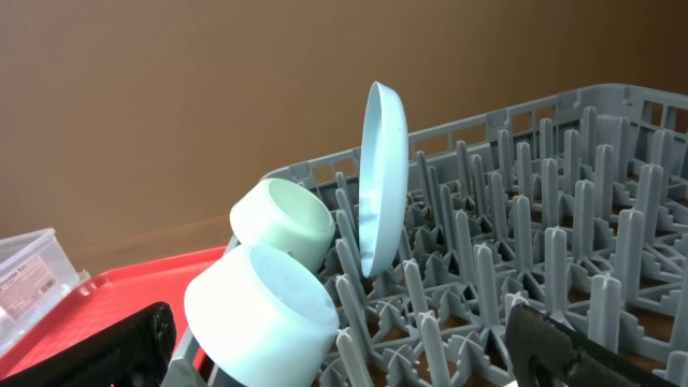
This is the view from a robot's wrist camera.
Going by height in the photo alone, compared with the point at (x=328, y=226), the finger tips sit lower.
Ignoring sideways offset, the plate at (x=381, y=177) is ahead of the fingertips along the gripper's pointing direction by 17cm.
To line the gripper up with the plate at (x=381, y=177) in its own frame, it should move 3cm right and 3cm down.
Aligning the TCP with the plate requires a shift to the right.
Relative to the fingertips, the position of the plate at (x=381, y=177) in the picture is higher.
